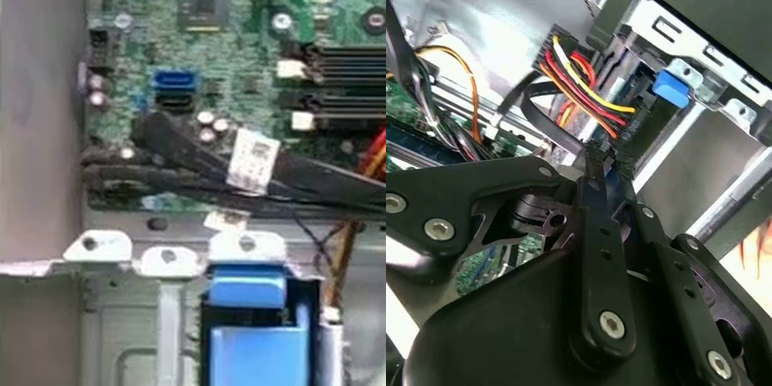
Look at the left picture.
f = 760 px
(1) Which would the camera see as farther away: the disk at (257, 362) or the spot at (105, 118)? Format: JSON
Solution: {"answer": "spot at (105, 118)"}
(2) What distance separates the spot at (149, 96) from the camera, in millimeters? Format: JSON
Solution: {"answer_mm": 319}
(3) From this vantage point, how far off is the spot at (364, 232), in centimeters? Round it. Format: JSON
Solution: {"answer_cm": 32}
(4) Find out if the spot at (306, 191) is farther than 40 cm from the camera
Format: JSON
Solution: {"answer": false}
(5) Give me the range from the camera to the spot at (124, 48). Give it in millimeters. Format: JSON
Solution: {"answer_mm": 321}
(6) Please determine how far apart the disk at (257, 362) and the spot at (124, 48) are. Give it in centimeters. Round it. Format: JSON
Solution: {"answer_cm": 19}
